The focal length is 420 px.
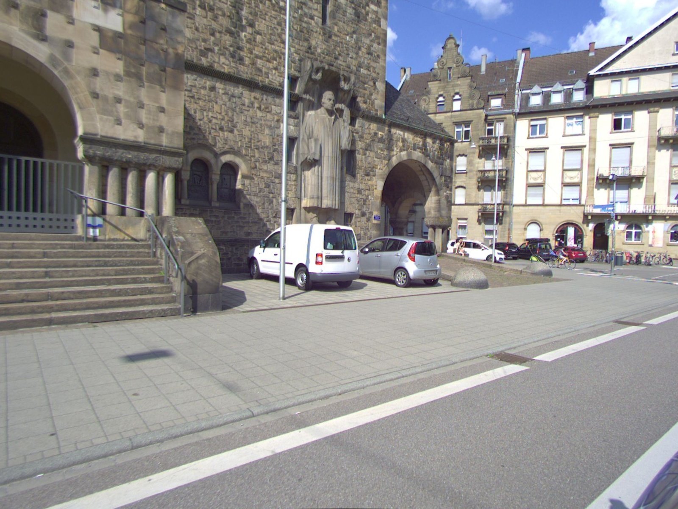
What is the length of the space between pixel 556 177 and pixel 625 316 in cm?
3922

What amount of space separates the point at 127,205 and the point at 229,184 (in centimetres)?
650

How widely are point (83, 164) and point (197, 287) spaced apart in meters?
4.46

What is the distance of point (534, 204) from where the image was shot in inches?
1779

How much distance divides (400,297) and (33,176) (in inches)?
353

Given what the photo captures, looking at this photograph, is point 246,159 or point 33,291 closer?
point 33,291

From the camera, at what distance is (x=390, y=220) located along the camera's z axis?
25306 millimetres

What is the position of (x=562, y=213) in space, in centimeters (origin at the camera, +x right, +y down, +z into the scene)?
(2369, -423, 4401)

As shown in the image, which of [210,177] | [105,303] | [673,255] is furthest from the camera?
[673,255]

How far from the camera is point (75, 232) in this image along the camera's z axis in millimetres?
9715

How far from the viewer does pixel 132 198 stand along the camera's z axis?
9.88 meters

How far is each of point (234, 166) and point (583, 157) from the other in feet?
134

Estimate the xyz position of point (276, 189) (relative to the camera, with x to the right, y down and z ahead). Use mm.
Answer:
(-2405, -2388, 16184)

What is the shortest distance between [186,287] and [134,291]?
39.3 inches

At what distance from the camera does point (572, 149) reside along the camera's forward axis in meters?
43.7

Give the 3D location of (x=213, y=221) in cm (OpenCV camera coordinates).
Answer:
(-435, -109, 1467)

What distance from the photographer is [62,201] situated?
11.4 meters

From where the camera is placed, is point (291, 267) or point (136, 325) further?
point (291, 267)

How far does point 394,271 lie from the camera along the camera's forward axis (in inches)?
536

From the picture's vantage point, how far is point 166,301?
815 centimetres

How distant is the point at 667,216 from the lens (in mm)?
39917

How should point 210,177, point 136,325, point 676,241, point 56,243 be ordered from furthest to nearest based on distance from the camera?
point 676,241, point 210,177, point 56,243, point 136,325

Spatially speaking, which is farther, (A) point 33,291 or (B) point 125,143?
(B) point 125,143
